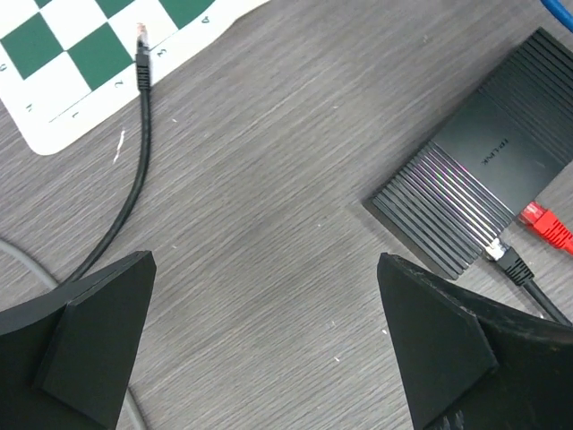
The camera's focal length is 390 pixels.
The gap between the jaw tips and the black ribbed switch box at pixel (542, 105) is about 18.7 centimetres.
